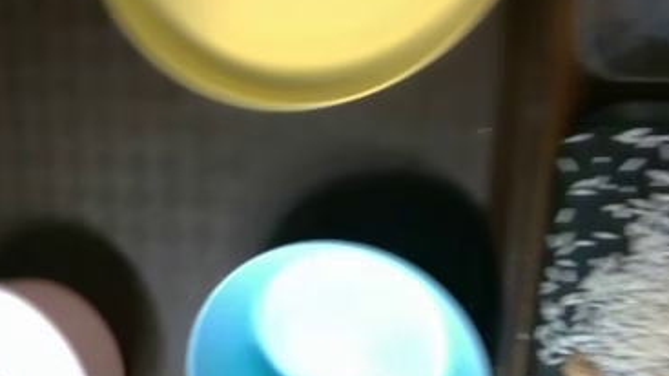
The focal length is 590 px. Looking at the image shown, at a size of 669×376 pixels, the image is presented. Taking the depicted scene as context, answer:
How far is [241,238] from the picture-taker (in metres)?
0.277

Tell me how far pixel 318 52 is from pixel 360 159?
0.162ft

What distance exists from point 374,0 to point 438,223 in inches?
3.79

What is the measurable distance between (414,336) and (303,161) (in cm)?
9.2

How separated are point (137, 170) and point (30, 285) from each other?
81 millimetres

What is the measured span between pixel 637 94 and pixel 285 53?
139 millimetres

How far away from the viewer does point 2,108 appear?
293 millimetres

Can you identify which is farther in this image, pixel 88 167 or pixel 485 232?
pixel 88 167

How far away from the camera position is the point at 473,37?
9.75 inches

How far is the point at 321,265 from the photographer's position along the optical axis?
26.8cm

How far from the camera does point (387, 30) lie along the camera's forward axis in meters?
0.250

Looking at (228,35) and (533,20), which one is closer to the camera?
(533,20)

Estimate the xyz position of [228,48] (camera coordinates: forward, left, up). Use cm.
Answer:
(26.5, 4.8, 6.2)

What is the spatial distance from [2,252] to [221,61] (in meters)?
0.165

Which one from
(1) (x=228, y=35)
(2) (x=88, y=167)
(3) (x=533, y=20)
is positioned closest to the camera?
(3) (x=533, y=20)

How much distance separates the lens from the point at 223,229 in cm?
27.8

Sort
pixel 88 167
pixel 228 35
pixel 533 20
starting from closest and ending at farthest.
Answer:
pixel 533 20 < pixel 228 35 < pixel 88 167

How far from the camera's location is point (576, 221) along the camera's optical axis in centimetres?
25.0

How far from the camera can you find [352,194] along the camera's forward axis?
26.5 centimetres

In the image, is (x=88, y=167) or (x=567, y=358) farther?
(x=88, y=167)

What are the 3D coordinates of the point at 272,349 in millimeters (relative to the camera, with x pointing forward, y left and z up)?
(280, 30, -78)

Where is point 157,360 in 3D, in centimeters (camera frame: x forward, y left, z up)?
(29.5, 9.2, -9.0)

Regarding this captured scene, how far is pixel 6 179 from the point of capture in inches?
11.75
